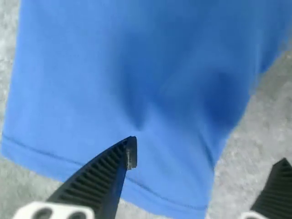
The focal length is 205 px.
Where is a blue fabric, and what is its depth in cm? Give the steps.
Pixel: (137, 68)
Opposite edges: (12, 78), (244, 111)
Span in pixels = √((244 - 12)² + (111 - 78)²) = 234 px
Actual span ≈ 16.7 cm
Depth = focal length × actual span / span in pixels = 205 × 16.7 / 234 = 14.6 cm
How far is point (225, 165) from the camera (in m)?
0.155
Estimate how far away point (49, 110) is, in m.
0.156
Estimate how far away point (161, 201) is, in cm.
17.2
